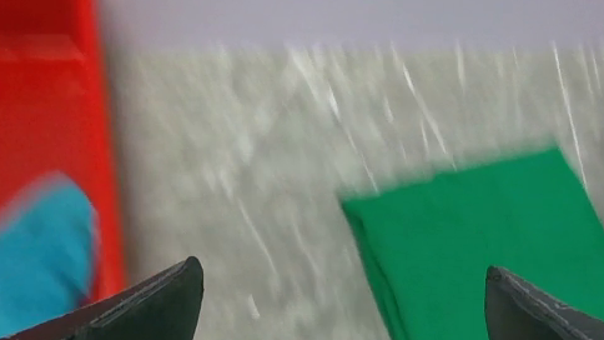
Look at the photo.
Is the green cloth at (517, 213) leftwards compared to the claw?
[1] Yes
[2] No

2

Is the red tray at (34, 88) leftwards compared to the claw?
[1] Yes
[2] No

1

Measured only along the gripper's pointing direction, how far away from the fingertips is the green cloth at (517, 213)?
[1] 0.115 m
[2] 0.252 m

2

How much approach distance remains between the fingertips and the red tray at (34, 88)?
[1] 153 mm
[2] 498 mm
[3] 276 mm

3

